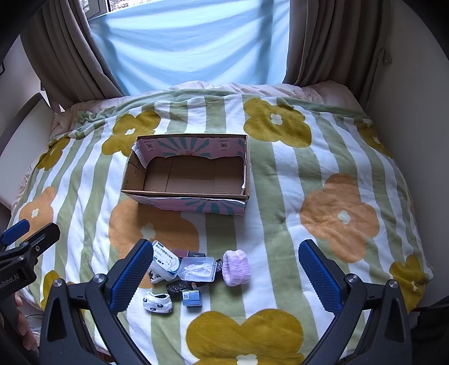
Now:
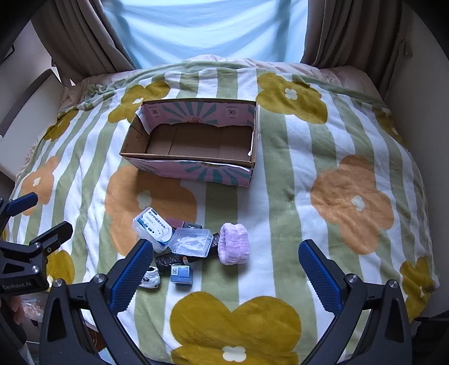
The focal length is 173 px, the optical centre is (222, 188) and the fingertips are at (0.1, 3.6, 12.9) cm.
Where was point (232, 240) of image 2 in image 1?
[235, 265]
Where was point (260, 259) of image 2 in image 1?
[260, 278]
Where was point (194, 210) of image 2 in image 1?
[197, 240]
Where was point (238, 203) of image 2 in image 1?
[236, 230]
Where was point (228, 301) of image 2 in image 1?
[236, 316]
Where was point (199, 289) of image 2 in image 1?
[209, 309]
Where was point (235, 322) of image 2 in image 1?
[244, 333]
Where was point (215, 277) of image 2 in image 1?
[222, 297]
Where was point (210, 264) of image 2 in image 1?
[216, 286]
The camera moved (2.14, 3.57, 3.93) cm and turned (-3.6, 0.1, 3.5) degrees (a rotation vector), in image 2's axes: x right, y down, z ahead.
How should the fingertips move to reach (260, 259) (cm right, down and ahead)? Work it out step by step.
Same point in image 1: (260, 278)
Lens distortion: too large to triangulate
Estimated depth ≈ 31.4 cm
Right of the camera ≈ 7.6 cm
Down from the camera ≈ 14.0 cm
Offset = (right, down, depth) - fingertips = (7.6, 14.0, 31.4) - (0.1, 3.6, 12.9) = (7.5, 10.4, 18.5) cm
If I closed now, would that point be between the fingertips? no
